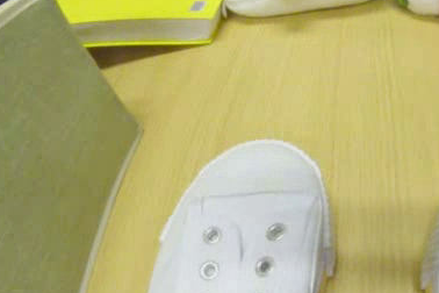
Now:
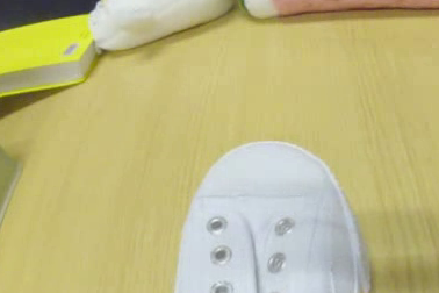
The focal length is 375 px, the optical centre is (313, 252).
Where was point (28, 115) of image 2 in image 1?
[140, 71]
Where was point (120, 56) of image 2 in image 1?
[251, 23]
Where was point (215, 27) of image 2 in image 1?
[365, 12]
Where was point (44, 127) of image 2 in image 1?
[165, 88]
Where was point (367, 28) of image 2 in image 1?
out of view
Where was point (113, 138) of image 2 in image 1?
[278, 113]
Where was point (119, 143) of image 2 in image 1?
[289, 120]
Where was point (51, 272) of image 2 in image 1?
hidden
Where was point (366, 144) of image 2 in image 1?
out of view
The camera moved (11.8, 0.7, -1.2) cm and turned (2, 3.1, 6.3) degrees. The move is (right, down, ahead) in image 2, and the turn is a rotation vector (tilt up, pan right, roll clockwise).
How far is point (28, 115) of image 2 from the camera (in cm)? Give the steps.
Same point in image 1: (140, 71)
Lens distortion: too large to triangulate
Estimated depth: about 32.9 cm
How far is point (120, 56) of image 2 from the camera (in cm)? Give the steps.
Same point in image 1: (251, 23)
Lens distortion: too large to triangulate
Estimated depth: about 34.8 cm
